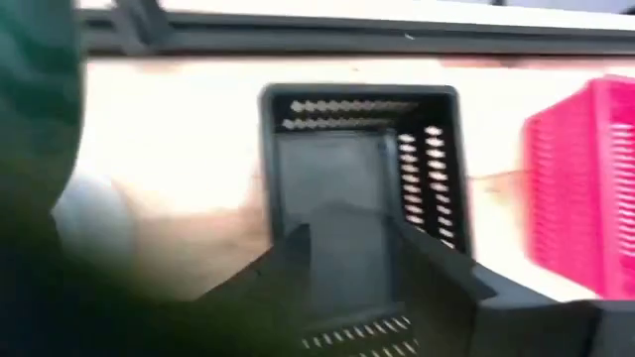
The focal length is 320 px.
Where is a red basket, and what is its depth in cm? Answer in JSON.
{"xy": [580, 133], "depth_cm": 22.7}
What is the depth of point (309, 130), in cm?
21.1
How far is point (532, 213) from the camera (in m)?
0.268
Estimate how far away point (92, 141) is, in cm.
18.4
